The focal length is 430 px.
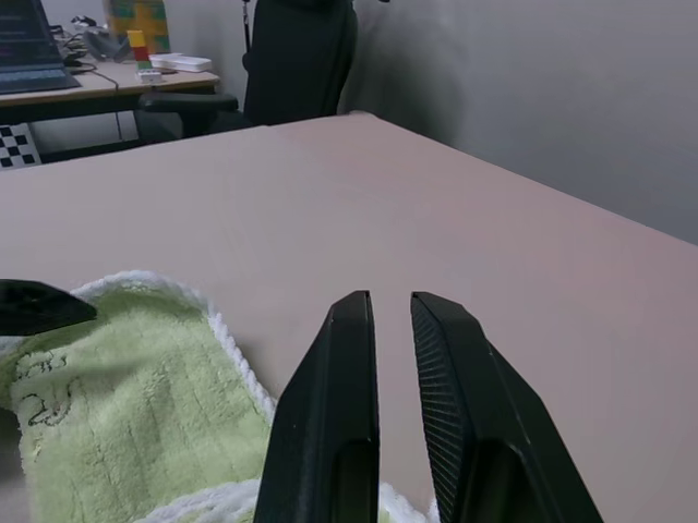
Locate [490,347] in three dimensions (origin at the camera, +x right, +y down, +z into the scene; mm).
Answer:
(25, 14, 73)

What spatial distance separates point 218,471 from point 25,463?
3.30 inches

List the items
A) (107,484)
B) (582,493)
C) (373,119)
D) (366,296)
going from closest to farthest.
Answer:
(582,493)
(366,296)
(107,484)
(373,119)

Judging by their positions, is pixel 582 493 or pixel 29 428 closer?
pixel 582 493

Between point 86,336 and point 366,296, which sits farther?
point 86,336

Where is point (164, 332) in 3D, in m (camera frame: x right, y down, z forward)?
(-0.106, 0.042, 0.254)

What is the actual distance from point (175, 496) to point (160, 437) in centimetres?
3.1

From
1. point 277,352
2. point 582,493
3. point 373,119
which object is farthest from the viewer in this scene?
point 373,119

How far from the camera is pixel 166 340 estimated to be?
250 millimetres

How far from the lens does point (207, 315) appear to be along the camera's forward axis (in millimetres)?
267

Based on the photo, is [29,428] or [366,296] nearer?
[366,296]

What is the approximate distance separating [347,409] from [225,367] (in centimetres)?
19.6

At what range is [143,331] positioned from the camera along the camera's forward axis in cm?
25.2

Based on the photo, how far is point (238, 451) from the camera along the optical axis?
0.20 m

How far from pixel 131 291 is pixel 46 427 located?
0.278 feet

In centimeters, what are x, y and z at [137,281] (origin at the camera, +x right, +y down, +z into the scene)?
(-12.4, 1.2, 25.9)

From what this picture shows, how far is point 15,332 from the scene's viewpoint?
0.21m

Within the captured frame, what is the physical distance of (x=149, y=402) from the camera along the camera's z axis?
21.5 cm

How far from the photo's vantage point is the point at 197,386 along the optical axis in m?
0.23

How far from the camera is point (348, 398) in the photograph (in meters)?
0.06

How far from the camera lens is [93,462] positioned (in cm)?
18.9

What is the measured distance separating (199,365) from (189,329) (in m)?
0.03
